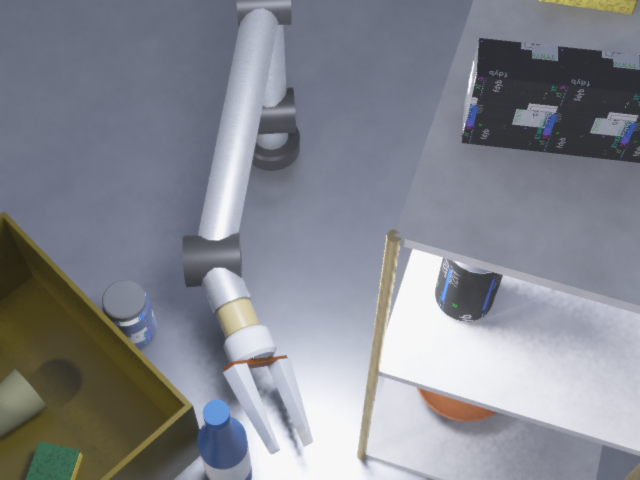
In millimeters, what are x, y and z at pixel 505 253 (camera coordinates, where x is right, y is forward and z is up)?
(152, 812, -11)

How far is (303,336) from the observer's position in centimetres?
141.0

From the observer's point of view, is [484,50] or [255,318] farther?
[255,318]

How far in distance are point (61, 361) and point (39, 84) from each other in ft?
1.66

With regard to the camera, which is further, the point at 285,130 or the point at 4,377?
the point at 285,130

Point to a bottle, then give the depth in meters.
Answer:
(223, 444), 1.153 meters

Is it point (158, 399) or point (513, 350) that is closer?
point (513, 350)

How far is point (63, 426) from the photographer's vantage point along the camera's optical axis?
1336 mm

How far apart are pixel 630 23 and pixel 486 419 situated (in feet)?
1.98

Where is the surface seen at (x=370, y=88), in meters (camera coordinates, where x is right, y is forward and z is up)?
(0.084, 1.636, 0.251)

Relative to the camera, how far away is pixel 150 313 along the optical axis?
4.435 feet

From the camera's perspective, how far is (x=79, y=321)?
1392mm

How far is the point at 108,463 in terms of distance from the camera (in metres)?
1.31

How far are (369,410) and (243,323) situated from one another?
0.21m

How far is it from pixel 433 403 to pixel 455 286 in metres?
0.34

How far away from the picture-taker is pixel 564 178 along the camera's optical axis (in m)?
0.85

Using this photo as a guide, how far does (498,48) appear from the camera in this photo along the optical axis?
0.80m

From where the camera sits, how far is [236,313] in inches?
49.83
